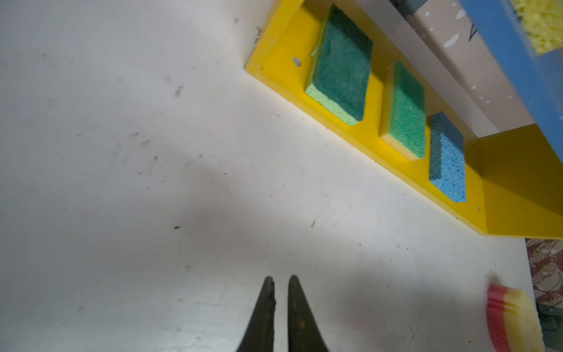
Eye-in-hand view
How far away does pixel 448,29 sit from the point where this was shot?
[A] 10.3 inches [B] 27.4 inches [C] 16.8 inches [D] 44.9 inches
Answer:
C
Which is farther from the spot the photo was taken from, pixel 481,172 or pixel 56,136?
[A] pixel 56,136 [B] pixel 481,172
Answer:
B
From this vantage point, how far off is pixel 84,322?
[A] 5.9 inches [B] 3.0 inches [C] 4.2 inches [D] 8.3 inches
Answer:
C
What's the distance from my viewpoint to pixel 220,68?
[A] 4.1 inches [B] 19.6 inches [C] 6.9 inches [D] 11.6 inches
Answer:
C
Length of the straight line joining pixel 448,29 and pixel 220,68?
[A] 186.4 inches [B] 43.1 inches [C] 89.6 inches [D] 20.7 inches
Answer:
D
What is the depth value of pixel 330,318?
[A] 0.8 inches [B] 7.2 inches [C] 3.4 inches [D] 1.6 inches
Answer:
B
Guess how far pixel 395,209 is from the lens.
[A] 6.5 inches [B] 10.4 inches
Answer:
B
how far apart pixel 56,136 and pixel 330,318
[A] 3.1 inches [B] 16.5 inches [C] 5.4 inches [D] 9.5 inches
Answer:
D
